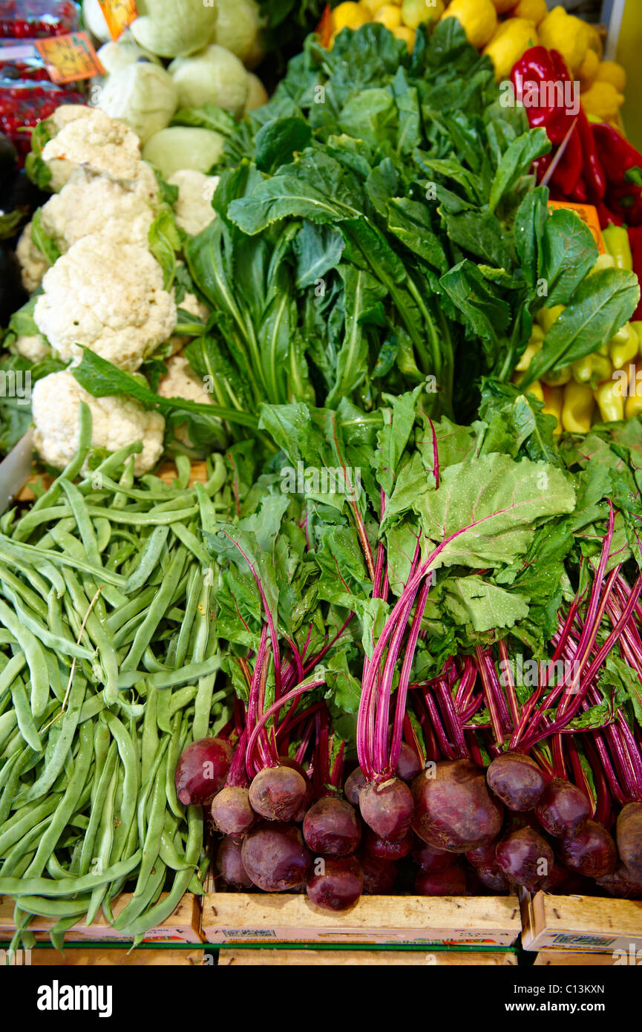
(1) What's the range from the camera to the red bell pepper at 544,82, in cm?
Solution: 99.0 centimeters
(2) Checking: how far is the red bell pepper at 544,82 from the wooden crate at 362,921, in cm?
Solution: 108.0 centimeters
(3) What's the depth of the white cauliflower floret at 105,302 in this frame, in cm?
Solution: 87.2 centimeters
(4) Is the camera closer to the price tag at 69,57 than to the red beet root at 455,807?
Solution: Nope
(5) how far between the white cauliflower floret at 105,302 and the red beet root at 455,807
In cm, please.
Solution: 70.0 centimeters
